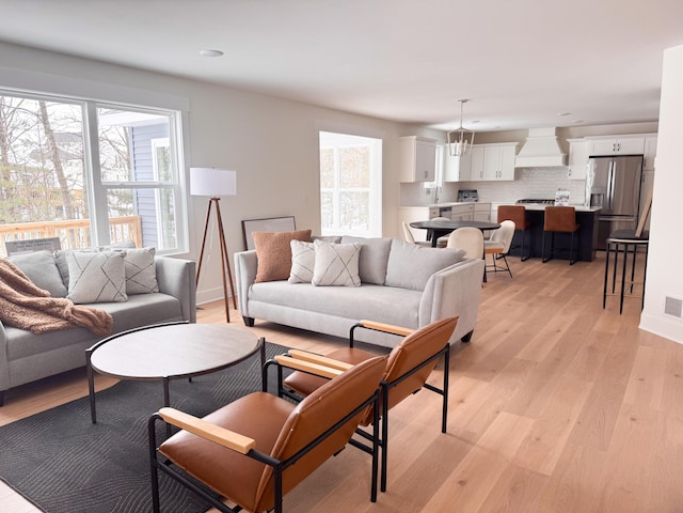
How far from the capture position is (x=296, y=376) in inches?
91.0

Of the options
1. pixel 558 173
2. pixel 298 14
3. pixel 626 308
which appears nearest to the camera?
pixel 298 14

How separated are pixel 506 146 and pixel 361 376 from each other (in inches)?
368

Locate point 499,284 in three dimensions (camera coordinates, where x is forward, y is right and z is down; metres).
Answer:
(6.14, 2.05, 0.37)

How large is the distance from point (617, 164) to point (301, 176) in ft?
19.1

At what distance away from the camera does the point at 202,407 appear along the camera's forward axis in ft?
9.23

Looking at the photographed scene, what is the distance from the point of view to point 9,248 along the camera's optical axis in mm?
3703

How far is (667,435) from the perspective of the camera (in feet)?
8.13

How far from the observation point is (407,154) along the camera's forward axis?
27.7 ft

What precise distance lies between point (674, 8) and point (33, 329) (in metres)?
4.47

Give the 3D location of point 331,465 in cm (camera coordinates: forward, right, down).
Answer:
(223, -5, 98)

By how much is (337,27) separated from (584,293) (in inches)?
166

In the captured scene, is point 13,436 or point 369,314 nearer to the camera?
point 13,436

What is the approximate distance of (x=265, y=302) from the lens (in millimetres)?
4207

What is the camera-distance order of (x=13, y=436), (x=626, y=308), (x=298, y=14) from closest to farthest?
1. (x=13, y=436)
2. (x=298, y=14)
3. (x=626, y=308)

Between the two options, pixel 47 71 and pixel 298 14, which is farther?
pixel 47 71

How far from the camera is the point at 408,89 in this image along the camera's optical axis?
216 inches

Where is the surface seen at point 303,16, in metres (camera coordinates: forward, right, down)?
(3.06, -0.24, -1.55)

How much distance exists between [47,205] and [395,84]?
12.0 ft

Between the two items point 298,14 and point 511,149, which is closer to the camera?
point 298,14

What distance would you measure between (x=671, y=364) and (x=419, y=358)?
247 centimetres

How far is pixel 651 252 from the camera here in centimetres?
412

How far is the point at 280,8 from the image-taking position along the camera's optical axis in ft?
9.52
